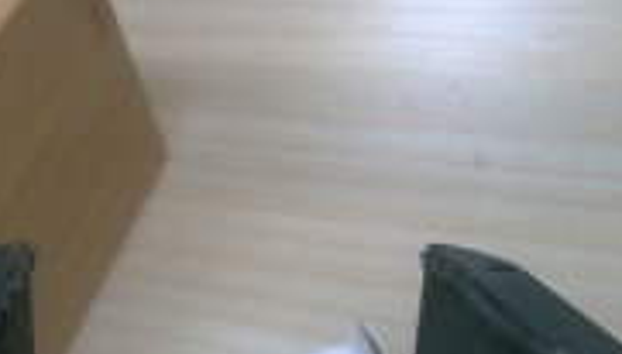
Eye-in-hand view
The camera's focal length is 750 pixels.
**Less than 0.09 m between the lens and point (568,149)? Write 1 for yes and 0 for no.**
0

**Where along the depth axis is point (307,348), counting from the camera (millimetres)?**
Depth: 171 mm.

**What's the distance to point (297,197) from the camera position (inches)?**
7.9 in.

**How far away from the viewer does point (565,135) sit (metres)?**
0.204 m or so.

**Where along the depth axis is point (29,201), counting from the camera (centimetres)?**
It's about 15.3 cm away.

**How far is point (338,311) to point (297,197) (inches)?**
Estimated: 1.4 in.

